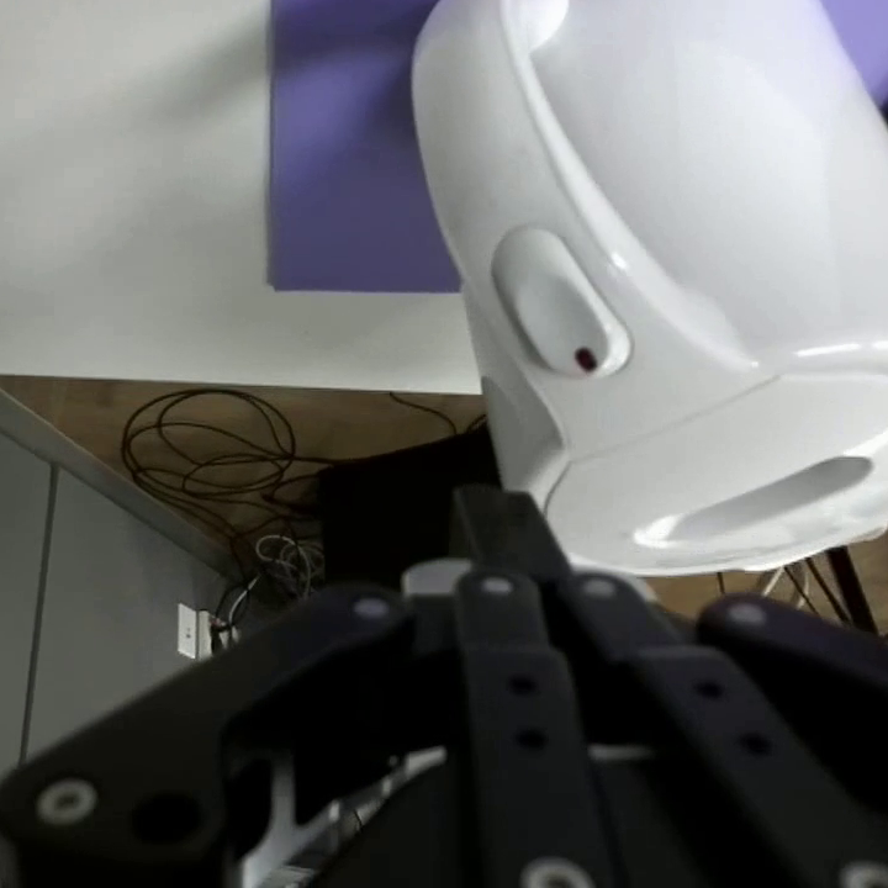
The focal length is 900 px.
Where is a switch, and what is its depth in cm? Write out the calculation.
Location: (559, 304)
Endpoints: (503, 238), (601, 375)
Span in the image = √((601 − 503)² + (375 − 238)²) = 168 px
Physical span ≈ 3.6 cm
Distance = focal length × physical span ÷ span in the image = 900 × 3.6 ÷ 168 = 19.3 cm
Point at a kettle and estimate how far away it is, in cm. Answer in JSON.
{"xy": [776, 184], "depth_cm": 21.0}
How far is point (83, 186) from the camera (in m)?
0.37
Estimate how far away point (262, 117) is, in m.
0.34
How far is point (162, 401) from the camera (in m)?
1.77
